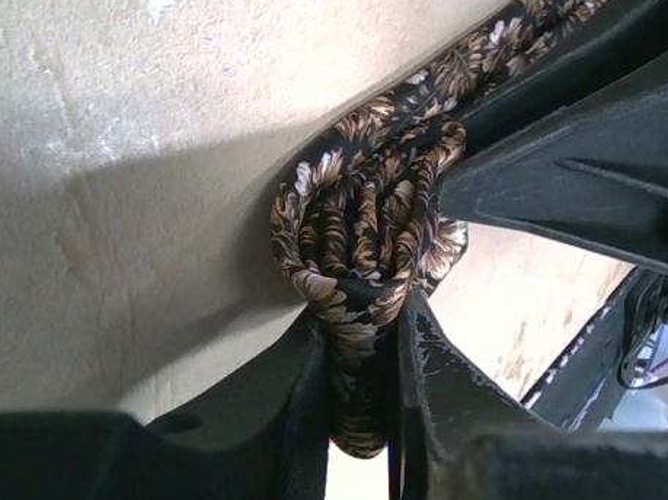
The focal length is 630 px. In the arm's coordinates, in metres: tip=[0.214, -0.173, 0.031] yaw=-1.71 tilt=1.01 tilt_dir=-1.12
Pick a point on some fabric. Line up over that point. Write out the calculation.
Fabric: pixel (368, 246)
Where the gripper would land: (293, 272)
Gap right in the picture ≈ 0.002 m
Gap up in the picture ≈ 0.013 m
Picture right, in the arm's axes = (cos(yaw), sin(yaw)) = (cos(-1.71), sin(-1.71)) = (-0.139, -0.990)
Picture up, in the arm's axes = (-sin(yaw), cos(yaw)) = (0.990, -0.139)
Move = gap right × picture right + gap up × picture up = 0.002 × (-0.139, -0.990) + 0.013 × (0.990, -0.139) = (0.013, -0.004) m
New position = tip + move = (0.214, -0.173) + (0.013, -0.004) = (0.227, -0.177) m
Length of the move = √(0.013² + (-0.004)²) = 0.014 m
Lined up before the move (within 0.02 m)? 0.014 < 0.02, so yes
